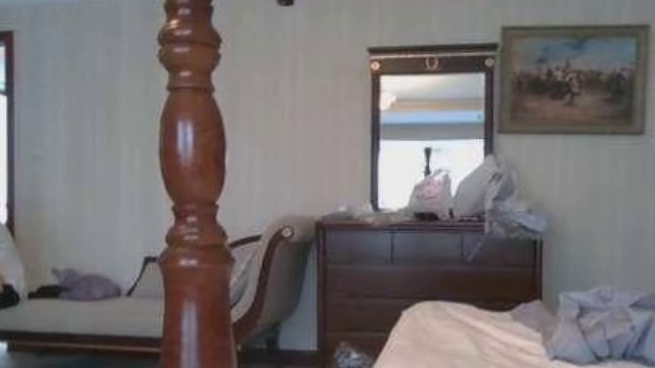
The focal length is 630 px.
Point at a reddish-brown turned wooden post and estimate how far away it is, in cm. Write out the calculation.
Location: (196, 357)
Edge pixels: (160, 133), (222, 132)
Size in the image = √((222 − 160)² + (133 − 132)²) = 62 px
Actual size ≈ 7.1 cm
Distance from the camera = focal length × actual size / size in the image = 630 × 7.1 / 62 = 72.1 cm
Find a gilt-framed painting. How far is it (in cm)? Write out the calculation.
Location: (570, 77)
Edge pixels: (500, 80), (646, 80)
Size in the image = 646 − 500 = 146 px
Actual size ≈ 80.5 cm
Distance from the camera = focal length × actual size / size in the image = 630 × 80.5 / 146 = 347.4 cm
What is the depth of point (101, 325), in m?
3.260
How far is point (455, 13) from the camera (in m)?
3.674
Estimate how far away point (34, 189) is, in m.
4.088
